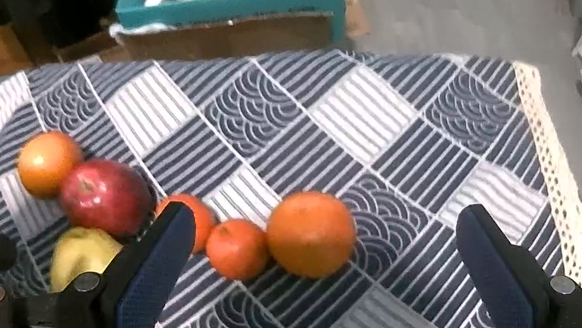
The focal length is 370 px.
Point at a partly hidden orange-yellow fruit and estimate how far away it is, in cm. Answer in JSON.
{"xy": [238, 255], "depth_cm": 22.7}
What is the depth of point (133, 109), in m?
0.325
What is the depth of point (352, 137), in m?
0.324
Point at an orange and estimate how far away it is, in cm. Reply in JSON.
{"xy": [310, 231], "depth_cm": 22.6}
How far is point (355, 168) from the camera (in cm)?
30.9
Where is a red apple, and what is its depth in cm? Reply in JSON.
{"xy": [107, 197], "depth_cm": 22.7}
